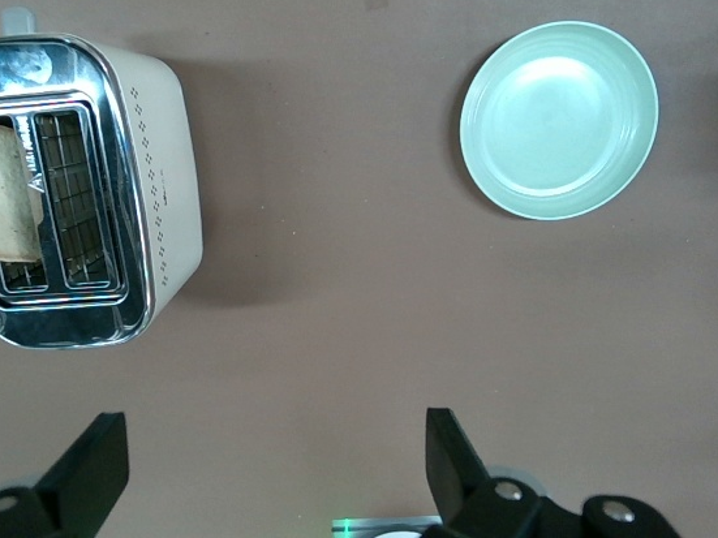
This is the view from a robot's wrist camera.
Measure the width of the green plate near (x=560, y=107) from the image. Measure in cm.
20 cm

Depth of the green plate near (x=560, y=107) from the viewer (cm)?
53 cm

